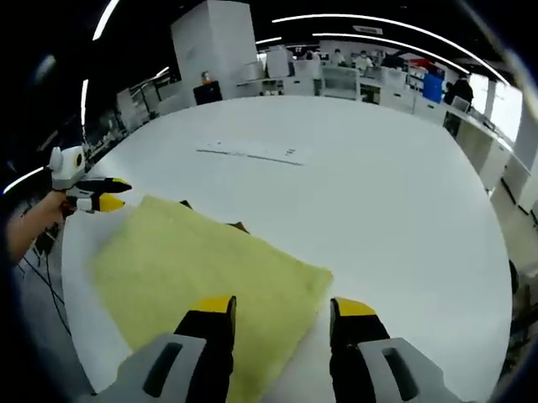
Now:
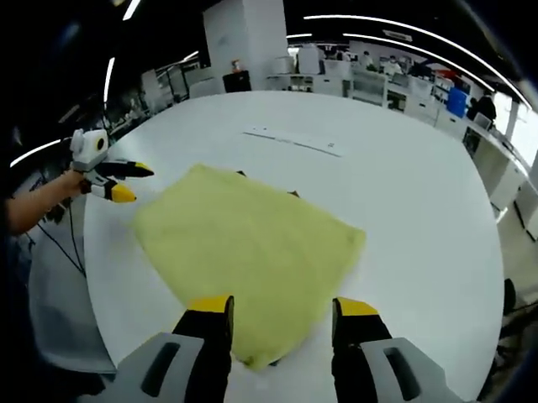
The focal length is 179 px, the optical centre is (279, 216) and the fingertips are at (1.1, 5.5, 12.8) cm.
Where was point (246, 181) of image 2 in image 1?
[190, 214]
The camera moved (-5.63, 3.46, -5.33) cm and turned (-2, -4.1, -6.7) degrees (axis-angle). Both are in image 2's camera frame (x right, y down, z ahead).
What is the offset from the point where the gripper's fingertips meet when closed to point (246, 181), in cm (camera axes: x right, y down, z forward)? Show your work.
Same point in image 1: (190, 214)
Lens distortion: too large to triangulate
Depth by eye ≈ 30.3 cm
Right of the camera ≈ -5.7 cm
Down from the camera ≈ -6.1 cm
From the fingertips = (right, down, depth) − fingertips = (-5.7, -6.1, 30.3) − (1.1, 5.5, 12.8) = (-6.8, -11.6, 17.5) cm
Between the fingers? no
